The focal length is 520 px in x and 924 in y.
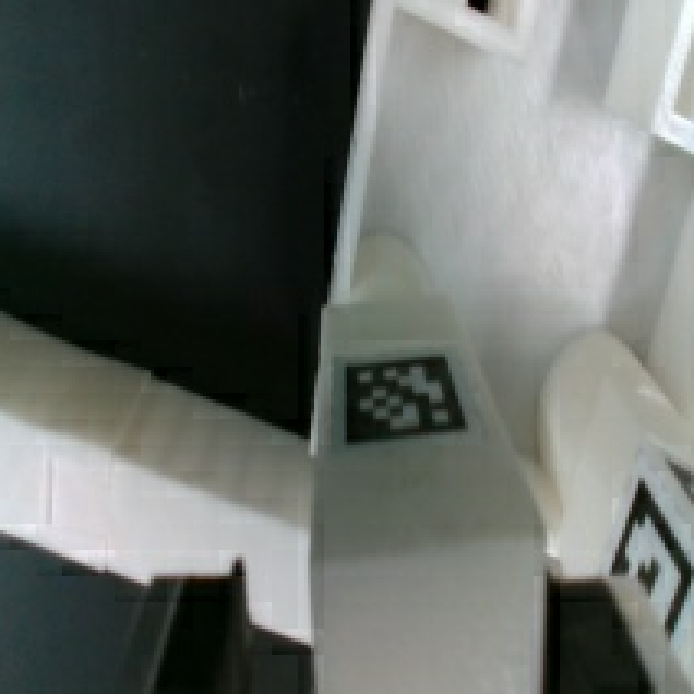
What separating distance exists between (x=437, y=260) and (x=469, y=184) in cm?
1.4

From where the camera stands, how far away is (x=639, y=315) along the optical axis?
14.6cm

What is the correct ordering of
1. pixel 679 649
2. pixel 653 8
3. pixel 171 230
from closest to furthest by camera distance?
pixel 679 649
pixel 653 8
pixel 171 230

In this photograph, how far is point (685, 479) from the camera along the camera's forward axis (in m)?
0.103

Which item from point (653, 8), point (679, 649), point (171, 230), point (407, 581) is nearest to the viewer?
point (407, 581)

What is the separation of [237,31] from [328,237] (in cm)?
3.9

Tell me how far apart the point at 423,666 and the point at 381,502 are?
1.3 cm

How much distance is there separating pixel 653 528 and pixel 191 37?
125 mm

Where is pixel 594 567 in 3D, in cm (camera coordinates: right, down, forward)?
(5.6, 2.8, 11.8)

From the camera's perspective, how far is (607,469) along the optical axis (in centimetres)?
11.8

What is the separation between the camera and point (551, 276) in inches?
5.66

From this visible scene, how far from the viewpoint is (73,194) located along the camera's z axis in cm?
14.3

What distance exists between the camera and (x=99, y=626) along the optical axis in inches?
6.90

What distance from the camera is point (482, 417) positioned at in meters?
0.082

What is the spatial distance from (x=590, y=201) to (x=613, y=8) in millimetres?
28

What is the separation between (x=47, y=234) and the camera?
0.145m

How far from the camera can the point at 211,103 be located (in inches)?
5.45

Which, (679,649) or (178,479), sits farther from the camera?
(178,479)

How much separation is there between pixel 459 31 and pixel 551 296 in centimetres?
5.7

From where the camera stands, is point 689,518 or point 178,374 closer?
point 689,518

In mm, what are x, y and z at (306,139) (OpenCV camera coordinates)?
(-11, -32, 141)

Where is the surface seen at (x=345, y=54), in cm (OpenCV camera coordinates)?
(0.0, -4.4, 13.6)

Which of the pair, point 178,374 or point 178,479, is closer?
point 178,479
